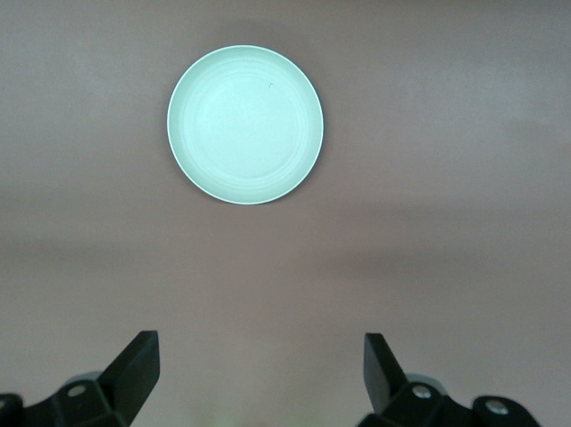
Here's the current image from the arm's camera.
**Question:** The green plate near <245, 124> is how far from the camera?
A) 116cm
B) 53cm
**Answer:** B

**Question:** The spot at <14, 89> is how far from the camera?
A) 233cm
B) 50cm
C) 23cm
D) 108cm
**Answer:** B

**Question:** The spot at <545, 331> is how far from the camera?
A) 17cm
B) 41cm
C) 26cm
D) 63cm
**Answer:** D

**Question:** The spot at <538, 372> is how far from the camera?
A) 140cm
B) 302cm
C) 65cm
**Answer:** C

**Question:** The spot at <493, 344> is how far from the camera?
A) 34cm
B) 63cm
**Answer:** B

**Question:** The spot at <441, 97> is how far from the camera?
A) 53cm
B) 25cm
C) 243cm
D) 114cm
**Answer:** A

